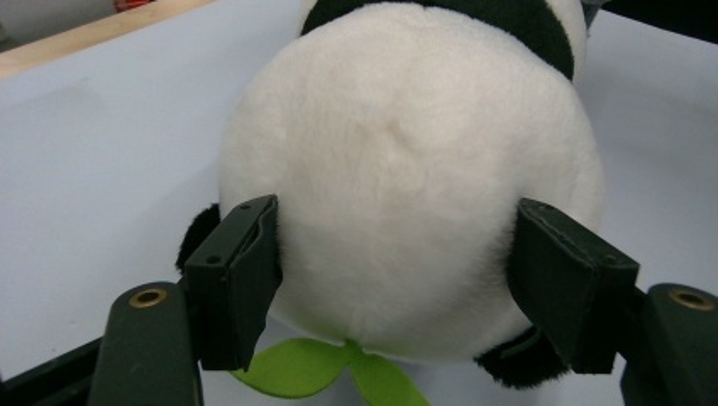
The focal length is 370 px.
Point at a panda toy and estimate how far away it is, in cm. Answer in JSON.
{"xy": [410, 122], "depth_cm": 10.4}
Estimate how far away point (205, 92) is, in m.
0.257
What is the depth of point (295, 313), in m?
0.109
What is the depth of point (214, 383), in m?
0.143
